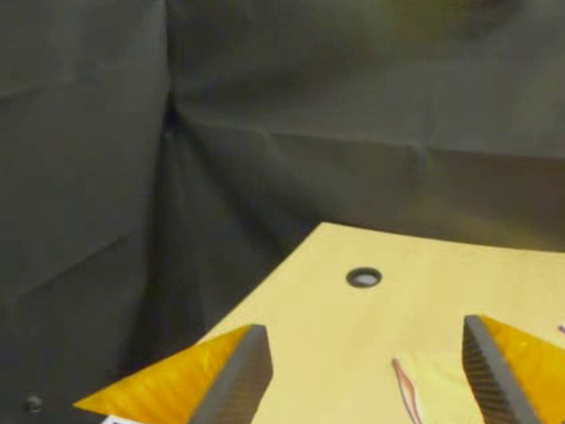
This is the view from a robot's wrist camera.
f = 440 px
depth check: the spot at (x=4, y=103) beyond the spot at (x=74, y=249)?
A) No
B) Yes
A

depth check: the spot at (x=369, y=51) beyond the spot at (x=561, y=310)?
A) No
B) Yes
B

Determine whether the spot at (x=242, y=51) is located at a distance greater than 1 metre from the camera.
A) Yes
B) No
B

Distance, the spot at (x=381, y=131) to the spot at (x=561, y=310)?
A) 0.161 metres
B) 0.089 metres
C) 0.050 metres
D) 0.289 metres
D

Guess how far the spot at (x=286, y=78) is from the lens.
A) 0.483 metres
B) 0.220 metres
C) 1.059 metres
A

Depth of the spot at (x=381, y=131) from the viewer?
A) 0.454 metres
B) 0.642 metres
A

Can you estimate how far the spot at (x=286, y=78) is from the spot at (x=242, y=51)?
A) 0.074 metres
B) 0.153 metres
A

